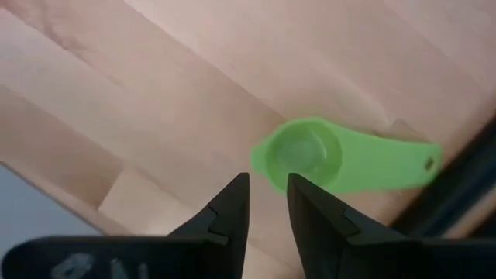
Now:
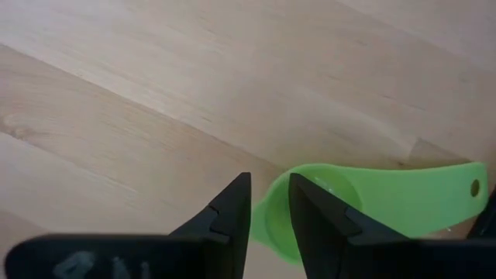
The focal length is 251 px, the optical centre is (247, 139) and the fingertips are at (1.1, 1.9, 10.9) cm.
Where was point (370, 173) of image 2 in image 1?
[353, 133]
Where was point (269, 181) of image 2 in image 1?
[272, 127]
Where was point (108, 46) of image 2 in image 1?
out of view
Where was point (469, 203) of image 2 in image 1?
[420, 173]
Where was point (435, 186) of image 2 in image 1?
[400, 155]
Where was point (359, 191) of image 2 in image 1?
[343, 146]
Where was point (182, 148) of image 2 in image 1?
[206, 86]
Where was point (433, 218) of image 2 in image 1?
[391, 178]
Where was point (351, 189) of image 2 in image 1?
[336, 143]
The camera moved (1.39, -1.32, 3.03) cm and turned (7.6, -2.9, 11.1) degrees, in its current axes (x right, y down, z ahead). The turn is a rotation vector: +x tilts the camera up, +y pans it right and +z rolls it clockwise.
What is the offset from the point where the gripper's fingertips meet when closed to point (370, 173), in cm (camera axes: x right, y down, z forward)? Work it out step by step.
In image 1: (353, 133)
Lens distortion: small
With the camera's turn undone = (353, 133) rotated by (-7.6, 2.9, -11.1) degrees = (368, 144)
Parallax in y = 144 − 173 = -29 px
Pixels from centre = 144 − 139 = 5 px
Depth = (focal length × move down − pixels from centre × move ahead) / parallax = (251 × (-1.32) − 5 × 3.03) / (-29) = (-331.32 − 15.15) / (-29) = -346.47 / (-29) = 11.9 cm
Right of the camera = (x − centre x) × depth / focal length = (370 − 247) × 11.9 / 251 = 5.8 cm
Down from the camera = (y − centre y) × depth / focal length = (173 − 139) × 11.9 / 251 = 1.6 cm
Offset = (right, down, depth) − fingertips = (5.8, 1.6, 11.9) − (1.1, 1.9, 10.9) = (4.7, -0.3, 1.0) cm
Between the fingers? maybe
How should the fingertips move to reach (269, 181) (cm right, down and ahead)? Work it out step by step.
In image 1: (272, 127)
Lens distortion: small
With the camera's turn undone = (272, 127) rotated by (-7.6, 2.9, -11.1) degrees = (285, 154)
Parallax in y = 154 − 181 = -27 px
Pixels from centre = 154 − 139 = 15 px
Depth = (focal length × move down − pixels from centre × move ahead) / parallax = (251 × (-1.32) − 15 × 3.03) / (-27) = (-331.32 − 45.45) / (-27) = -376.77 / (-27) = 14.0 cm
Right of the camera = (x − centre x) × depth / focal length = (269 − 247) × 14.0 / 251 = 1.2 cm
Down from the camera = (y − centre y) × depth / focal length = (181 − 139) × 14.0 / 251 = 2.3 cm
Offset = (right, down, depth) − fingertips = (1.2, 2.3, 14.0) − (1.1, 1.9, 10.9) = (0.1, 0.4, 3.1) cm
Between the fingers? no
